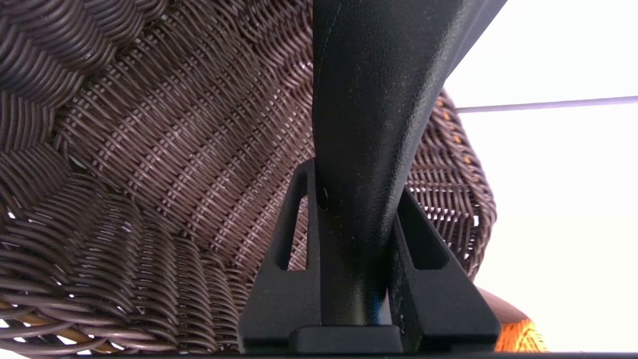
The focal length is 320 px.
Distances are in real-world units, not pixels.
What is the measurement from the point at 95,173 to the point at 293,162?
131 mm

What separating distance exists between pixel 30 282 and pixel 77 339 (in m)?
0.023

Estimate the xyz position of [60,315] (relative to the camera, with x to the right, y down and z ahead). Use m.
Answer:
(-0.081, 0.042, 0.100)

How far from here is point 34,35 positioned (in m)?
0.124

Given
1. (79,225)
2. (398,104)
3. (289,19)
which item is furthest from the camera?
(289,19)

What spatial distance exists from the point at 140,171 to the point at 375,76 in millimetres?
167

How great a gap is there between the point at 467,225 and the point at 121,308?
23.5cm

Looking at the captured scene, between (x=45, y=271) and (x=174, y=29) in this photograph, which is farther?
(x=174, y=29)

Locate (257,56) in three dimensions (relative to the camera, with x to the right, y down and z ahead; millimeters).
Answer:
(-43, -89, 228)

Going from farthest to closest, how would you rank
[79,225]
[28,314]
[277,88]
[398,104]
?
[277,88]
[79,225]
[28,314]
[398,104]

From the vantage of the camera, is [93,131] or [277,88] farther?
[277,88]

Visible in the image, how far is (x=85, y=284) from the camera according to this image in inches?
4.59

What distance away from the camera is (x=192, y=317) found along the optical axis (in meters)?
0.149

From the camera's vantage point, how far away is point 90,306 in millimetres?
109

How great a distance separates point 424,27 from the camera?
62mm

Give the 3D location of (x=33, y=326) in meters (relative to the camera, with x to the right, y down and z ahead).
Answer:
(-0.085, 0.043, 0.095)

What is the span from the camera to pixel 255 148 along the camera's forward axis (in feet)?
0.766

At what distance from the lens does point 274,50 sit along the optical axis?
22.1cm

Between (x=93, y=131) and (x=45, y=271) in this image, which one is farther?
(x=93, y=131)

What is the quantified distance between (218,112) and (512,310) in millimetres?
434

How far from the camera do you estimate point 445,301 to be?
0.070 metres

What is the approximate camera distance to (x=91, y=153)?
0.568 ft

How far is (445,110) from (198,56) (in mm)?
158
